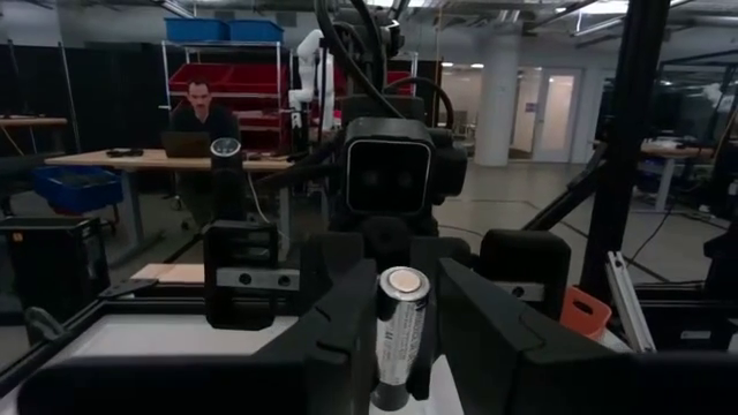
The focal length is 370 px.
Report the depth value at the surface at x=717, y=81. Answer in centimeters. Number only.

413.1

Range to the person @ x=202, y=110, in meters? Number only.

3.296

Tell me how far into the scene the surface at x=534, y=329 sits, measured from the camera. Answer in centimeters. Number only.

6.5

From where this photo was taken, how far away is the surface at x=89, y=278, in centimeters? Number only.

206.5

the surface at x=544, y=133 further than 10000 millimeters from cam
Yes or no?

no

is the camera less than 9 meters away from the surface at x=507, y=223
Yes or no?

yes

